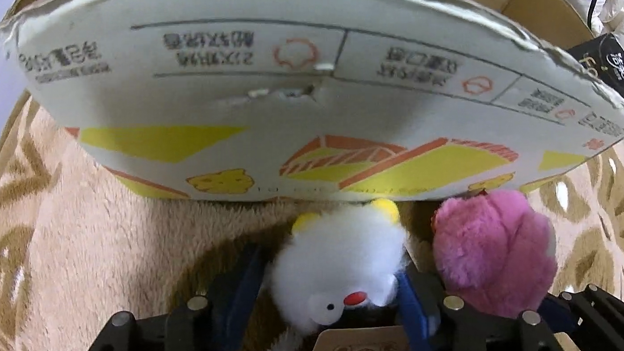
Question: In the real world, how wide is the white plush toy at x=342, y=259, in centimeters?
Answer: 3.7 cm

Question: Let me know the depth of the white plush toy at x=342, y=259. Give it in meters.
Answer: 0.094 m

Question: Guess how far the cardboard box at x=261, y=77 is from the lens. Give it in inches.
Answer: 1.9 in

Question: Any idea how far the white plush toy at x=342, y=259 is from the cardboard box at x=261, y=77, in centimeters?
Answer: 6.8 cm

